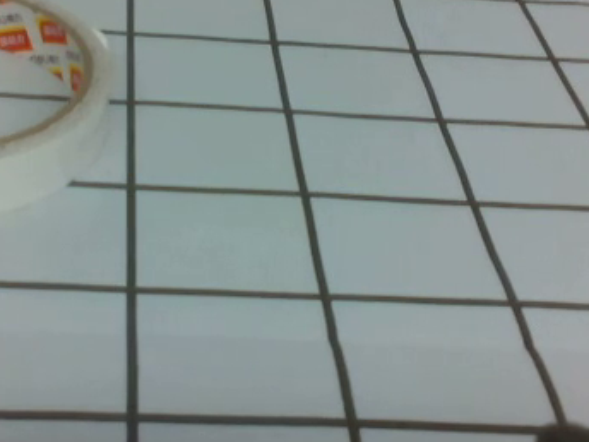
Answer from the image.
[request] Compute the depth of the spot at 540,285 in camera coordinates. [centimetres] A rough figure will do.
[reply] 29 cm.
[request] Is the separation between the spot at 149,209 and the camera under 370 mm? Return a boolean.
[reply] true
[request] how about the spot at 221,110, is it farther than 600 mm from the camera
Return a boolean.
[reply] false
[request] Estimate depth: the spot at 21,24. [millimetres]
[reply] The camera is 320 mm from the spot at 21,24.
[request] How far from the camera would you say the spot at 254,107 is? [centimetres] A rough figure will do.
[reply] About 33 cm from the camera.
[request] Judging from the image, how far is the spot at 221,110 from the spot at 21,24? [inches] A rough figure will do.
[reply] Roughly 3 in in a straight line.
